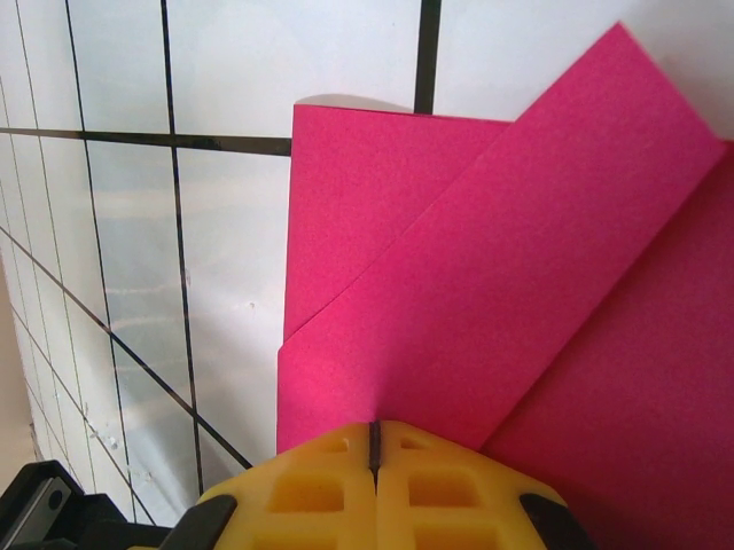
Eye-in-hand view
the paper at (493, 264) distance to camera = 68mm
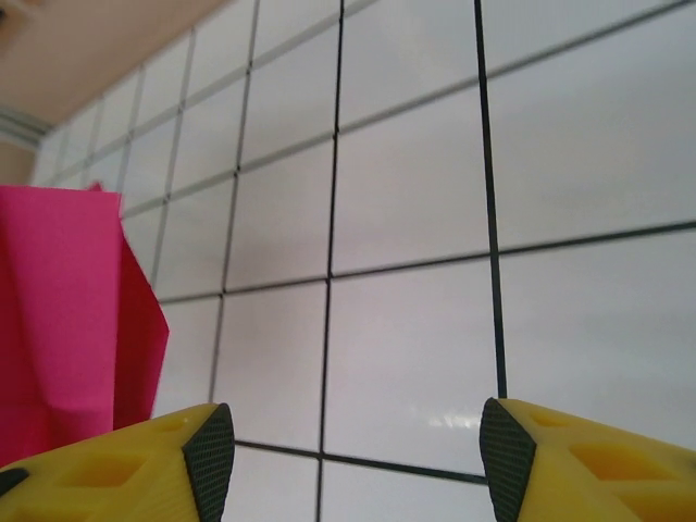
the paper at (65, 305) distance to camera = 176mm
